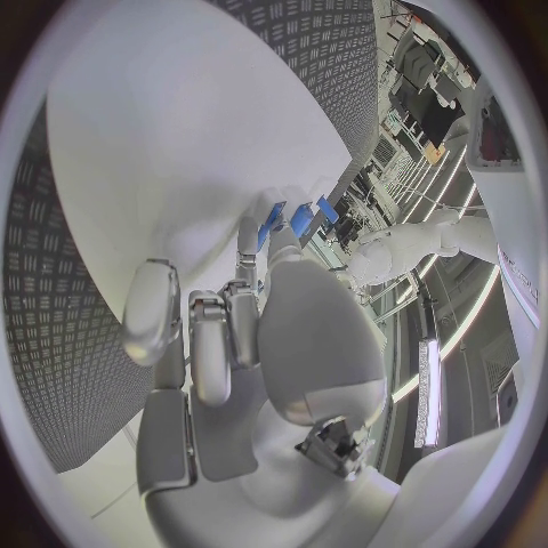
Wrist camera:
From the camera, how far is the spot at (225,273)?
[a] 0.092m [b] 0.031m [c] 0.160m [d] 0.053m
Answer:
[c]
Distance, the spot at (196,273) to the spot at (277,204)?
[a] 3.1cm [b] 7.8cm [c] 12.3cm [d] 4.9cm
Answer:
[b]
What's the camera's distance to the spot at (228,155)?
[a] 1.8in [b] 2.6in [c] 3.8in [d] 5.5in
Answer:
[b]
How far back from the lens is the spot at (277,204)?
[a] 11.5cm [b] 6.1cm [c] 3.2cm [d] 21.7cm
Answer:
[a]
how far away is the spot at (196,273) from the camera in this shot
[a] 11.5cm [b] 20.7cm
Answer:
[a]
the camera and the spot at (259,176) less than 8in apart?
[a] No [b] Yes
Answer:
[b]
